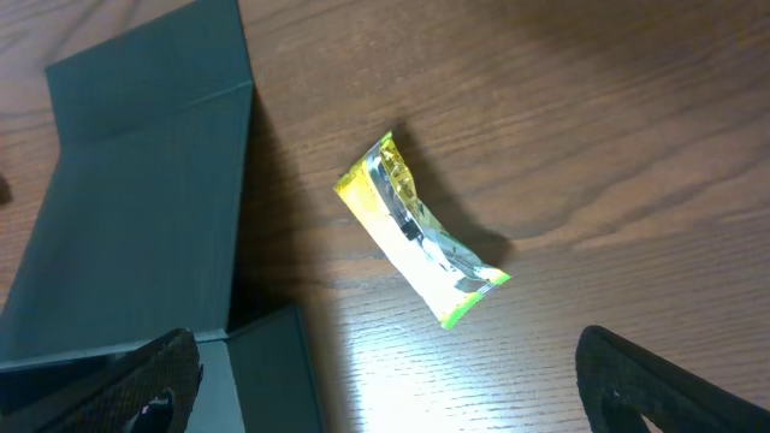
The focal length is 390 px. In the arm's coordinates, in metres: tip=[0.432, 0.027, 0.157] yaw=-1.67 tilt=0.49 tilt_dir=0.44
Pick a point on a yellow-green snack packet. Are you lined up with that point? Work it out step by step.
Yellow-green snack packet: at (445, 271)
Going straight down, the gripper lands at: (444, 274)
Offset right in the picture ≈ 0.001 m
Offset up in the picture ≈ 0.002 m
Picture right, in the arm's axes = (cos(yaw), sin(yaw)) = (cos(-1.67), sin(-1.67)) = (-0.099, -0.995)
Picture up, in the arm's axes = (-sin(yaw), cos(yaw)) = (0.995, -0.099)
Move = offset right × picture right + offset up × picture up = 0.001 × (-0.099, -0.995) + 0.002 × (0.995, -0.099) = (0.002, -0.001) m
Goal = tip + move = (0.432, 0.027) + (0.002, -0.001) = (0.434, 0.026) m
Distance to move = √(0.002² + (-0.001)²) = 0.002 m
Lined up (within 0.02 m)? 0.002 < 0.02, so yes
